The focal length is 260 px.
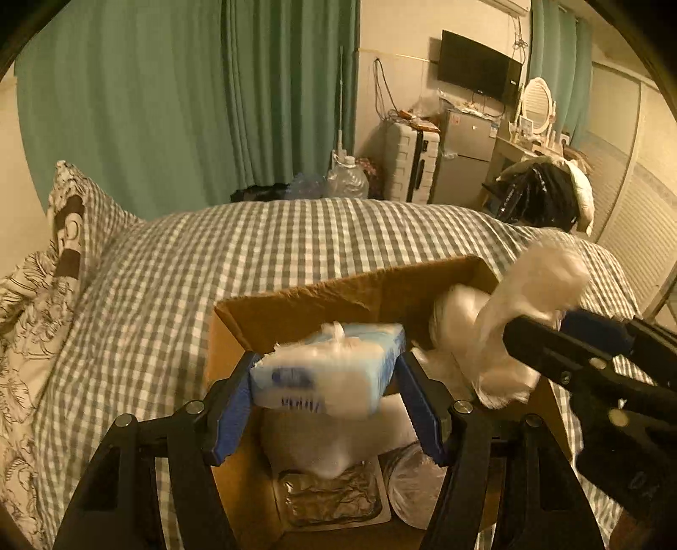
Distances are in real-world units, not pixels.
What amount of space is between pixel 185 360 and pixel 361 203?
1.212 ft

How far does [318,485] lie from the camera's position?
171 mm

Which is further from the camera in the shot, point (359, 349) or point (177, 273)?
point (177, 273)

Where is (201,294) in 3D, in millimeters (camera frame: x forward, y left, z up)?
(298, 158, -6)

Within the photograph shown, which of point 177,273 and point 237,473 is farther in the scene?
point 177,273

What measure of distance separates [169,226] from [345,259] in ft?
1.103

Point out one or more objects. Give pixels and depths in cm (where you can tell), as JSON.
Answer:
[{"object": "clear packet", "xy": [334, 499]}, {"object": "small fridge", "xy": [466, 157], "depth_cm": 139.2}, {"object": "patterned pillow", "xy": [64, 237]}, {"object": "suitcase", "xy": [411, 165], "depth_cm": 143.6}, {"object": "open cardboard box", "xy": [296, 305], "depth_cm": 18.9}, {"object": "blue Vinda tissue pack", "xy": [328, 377], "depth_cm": 8.7}]

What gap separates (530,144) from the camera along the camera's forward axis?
1.323m

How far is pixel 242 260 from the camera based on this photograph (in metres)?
0.337

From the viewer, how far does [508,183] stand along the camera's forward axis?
1.079 metres

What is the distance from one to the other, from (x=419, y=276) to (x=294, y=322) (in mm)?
105

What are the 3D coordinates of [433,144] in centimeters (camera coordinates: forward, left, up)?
(132.3, -64.5, 88.7)

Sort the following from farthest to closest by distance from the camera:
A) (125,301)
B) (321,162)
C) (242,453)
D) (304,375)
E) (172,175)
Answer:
1. (321,162)
2. (172,175)
3. (125,301)
4. (242,453)
5. (304,375)

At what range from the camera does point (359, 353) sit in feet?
0.315

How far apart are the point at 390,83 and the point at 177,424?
2059mm

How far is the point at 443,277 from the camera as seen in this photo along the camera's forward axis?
20.0 centimetres

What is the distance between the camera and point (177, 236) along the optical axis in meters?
0.387

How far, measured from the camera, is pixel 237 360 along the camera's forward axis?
7.42 inches
